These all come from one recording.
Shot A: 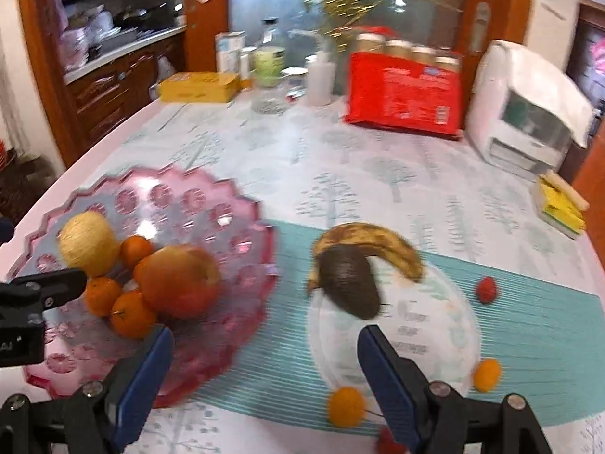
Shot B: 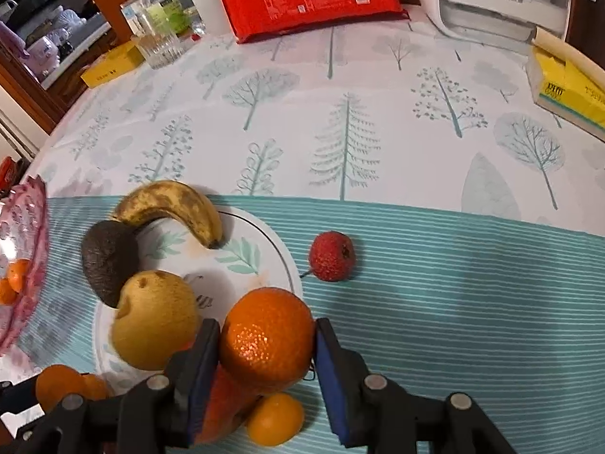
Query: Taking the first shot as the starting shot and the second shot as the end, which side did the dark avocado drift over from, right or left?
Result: Right
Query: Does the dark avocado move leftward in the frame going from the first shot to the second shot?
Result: Yes
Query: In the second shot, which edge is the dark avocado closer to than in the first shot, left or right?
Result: Left
